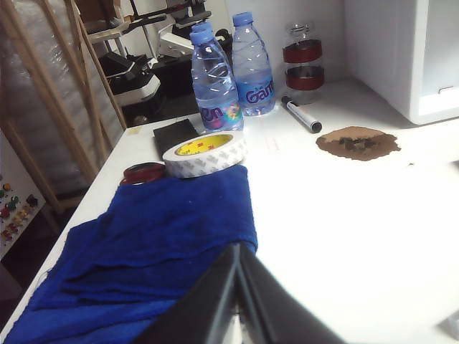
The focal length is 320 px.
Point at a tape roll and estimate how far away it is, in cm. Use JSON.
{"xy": [204, 152], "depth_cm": 40.8}
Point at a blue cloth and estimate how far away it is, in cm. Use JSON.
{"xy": [150, 258], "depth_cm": 29.7}
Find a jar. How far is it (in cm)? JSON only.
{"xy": [302, 54], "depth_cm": 54.8}
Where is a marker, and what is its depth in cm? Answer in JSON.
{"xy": [300, 115], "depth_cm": 50.7}
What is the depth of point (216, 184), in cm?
37.7
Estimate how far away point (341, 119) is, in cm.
48.3
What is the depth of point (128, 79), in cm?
140.9
